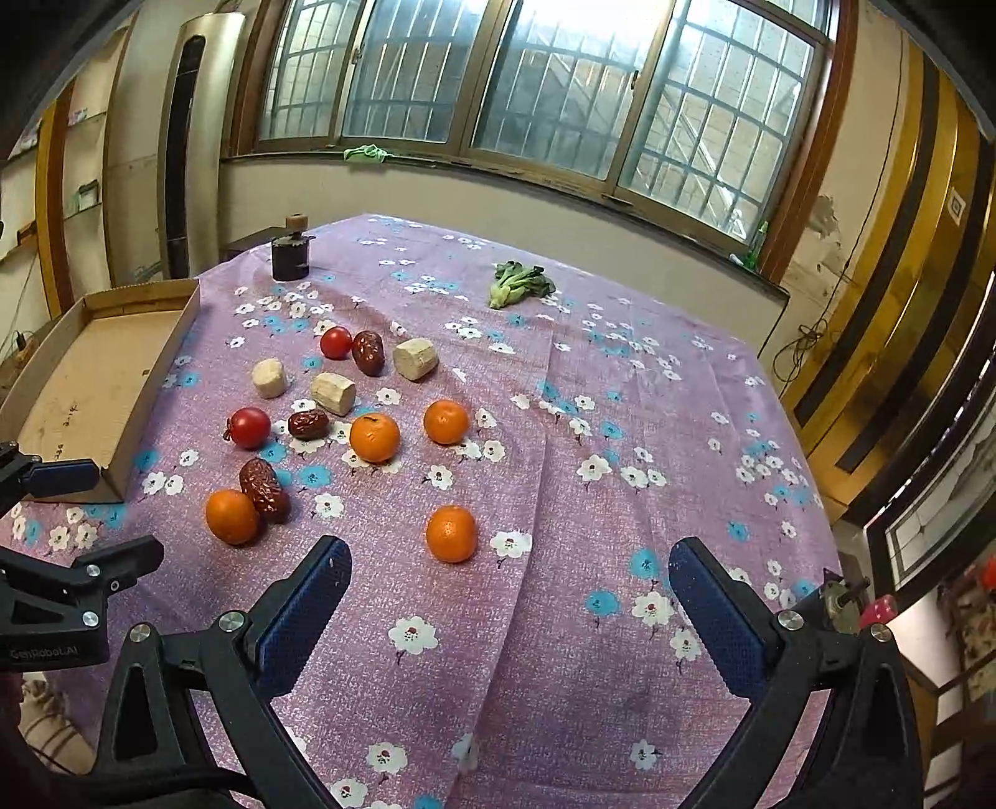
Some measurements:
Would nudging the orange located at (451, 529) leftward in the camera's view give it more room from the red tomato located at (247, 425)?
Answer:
no
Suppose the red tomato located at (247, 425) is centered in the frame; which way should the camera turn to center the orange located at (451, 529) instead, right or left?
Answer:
right
